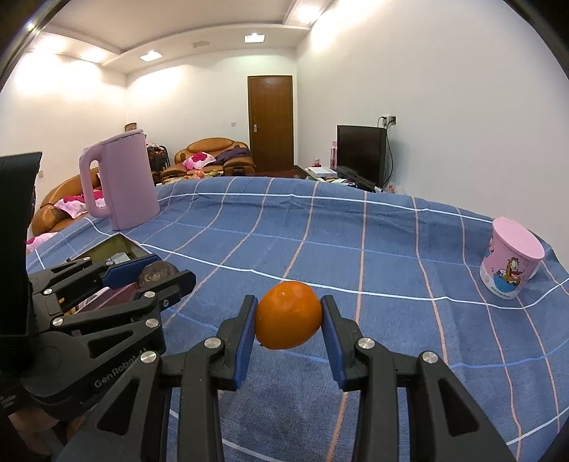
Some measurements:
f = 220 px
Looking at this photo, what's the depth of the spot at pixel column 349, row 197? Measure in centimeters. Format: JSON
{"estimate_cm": 34.6}

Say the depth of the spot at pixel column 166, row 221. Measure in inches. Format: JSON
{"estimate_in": 16.0}

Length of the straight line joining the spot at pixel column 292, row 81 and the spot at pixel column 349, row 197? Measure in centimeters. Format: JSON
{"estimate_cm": 439.3}

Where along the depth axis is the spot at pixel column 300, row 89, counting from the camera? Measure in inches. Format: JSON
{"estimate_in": 129.6}

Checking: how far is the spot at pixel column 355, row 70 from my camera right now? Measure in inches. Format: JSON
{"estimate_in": 59.9}

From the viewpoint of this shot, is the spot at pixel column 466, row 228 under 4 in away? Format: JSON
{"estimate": false}

